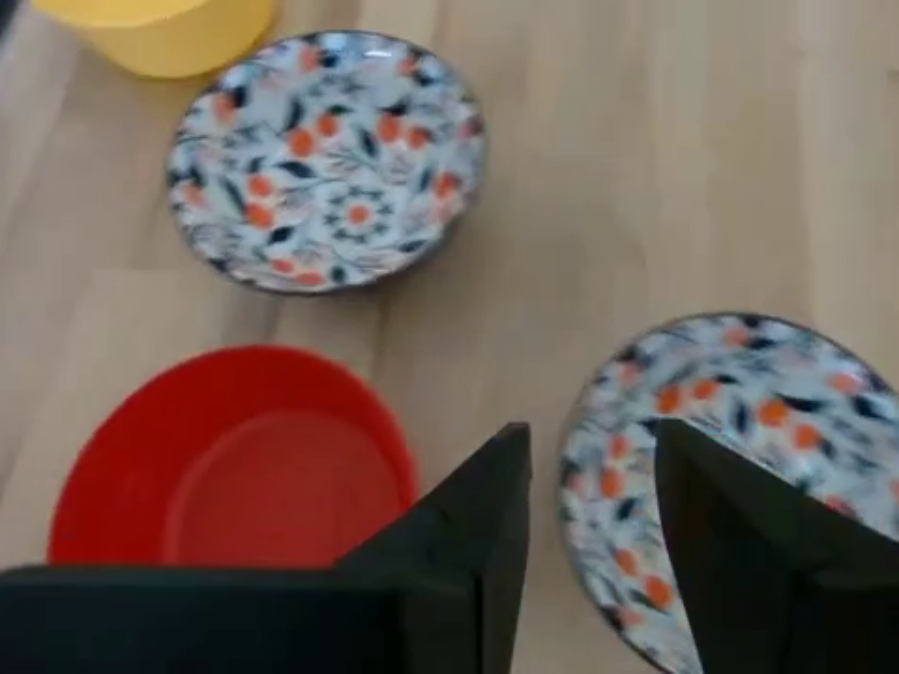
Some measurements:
How much farther forward along the approach axis is the patterned bowl @ (774, 412) than the fingertips?
11.0 centimeters
Looking at the image, is the patterned bowl @ (774, 412) situated on the gripper's left or right?
right
